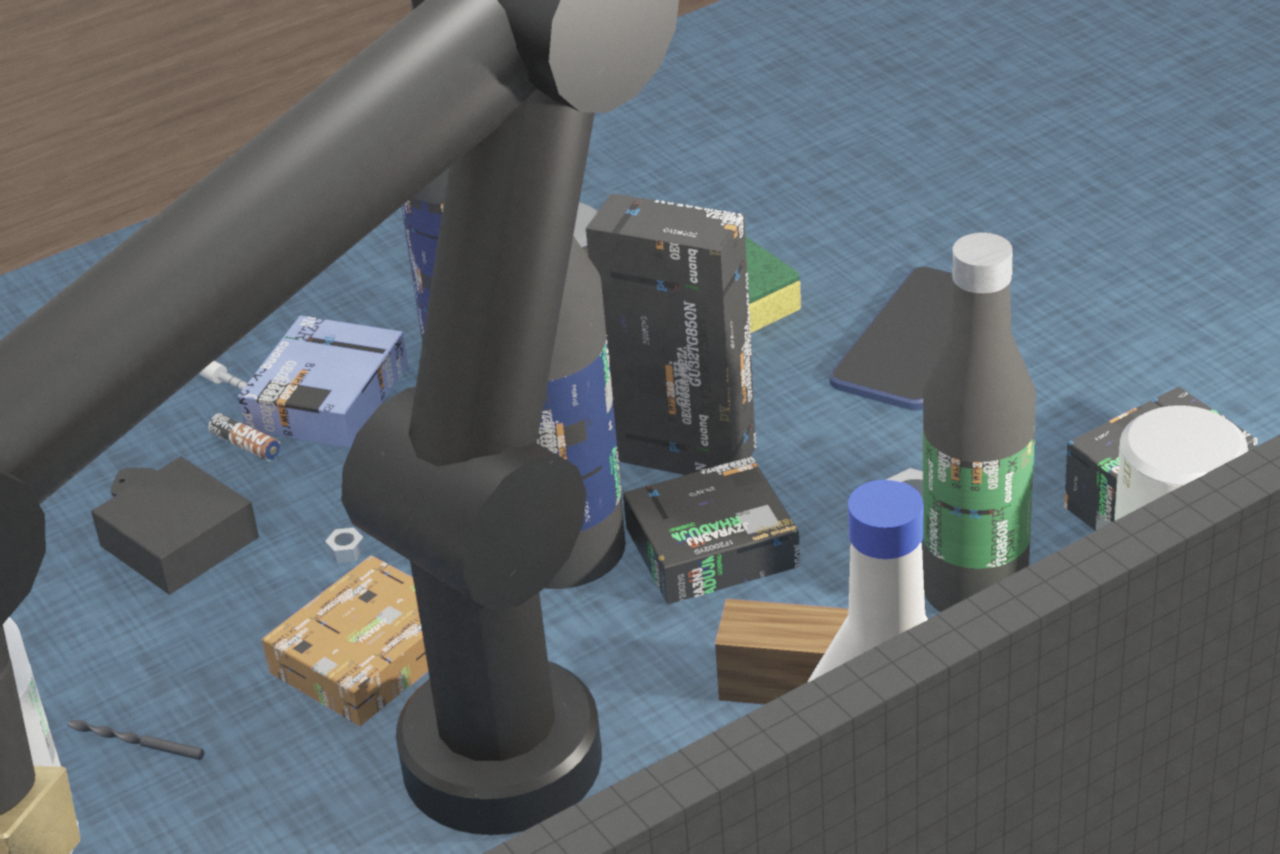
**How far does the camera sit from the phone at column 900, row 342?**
1.57 m

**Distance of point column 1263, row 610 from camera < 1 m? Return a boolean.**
true

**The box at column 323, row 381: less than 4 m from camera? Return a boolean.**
true

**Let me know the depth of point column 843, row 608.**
1.32 m

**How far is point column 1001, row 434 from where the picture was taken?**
1.29 m

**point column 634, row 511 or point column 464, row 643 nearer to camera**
point column 464, row 643

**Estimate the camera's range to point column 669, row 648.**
1.37 m

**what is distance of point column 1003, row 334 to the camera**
1.27 m

